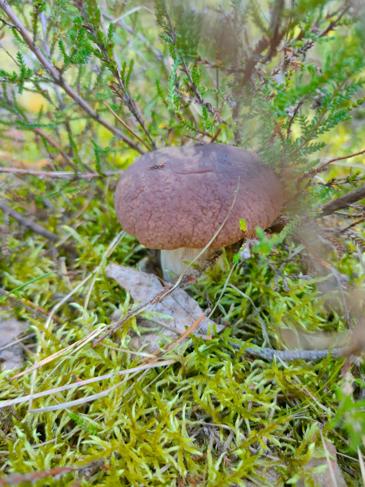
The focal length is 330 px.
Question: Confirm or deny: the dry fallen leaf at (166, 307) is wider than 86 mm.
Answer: No

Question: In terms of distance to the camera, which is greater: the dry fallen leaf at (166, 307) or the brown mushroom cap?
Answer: Out of the dry fallen leaf at (166, 307) and the brown mushroom cap, the one further from the camera is the dry fallen leaf.

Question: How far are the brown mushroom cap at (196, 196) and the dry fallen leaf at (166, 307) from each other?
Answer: Taking depth into account, the brown mushroom cap at (196, 196) and the dry fallen leaf at (166, 307) are 60 mm apart.

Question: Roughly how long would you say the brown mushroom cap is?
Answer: The longest visible dimension of the brown mushroom cap is 72 mm.

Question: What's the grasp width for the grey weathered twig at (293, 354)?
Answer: The span of the grey weathered twig at (293, 354) from edge to edge is 5 mm.

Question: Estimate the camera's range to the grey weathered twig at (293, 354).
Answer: The grey weathered twig at (293, 354) lies at roughly 148 mm from the camera.

